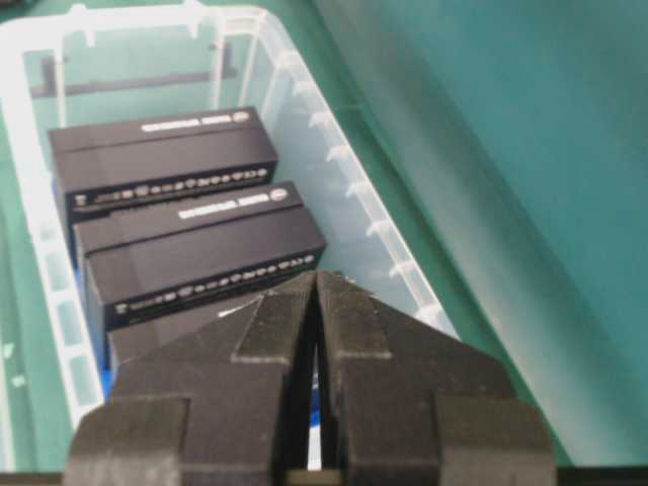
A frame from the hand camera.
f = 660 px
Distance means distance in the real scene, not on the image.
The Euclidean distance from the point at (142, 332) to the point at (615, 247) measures 33.7 cm.
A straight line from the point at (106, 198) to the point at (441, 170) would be 31.8 cm long.
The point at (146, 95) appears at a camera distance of 46.4 cm.
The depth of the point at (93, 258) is 36.3 cm.
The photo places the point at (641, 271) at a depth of 46.2 cm.
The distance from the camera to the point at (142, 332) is 34.8 cm.
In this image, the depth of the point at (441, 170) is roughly 60.3 cm.
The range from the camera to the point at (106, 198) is 40.1 cm.
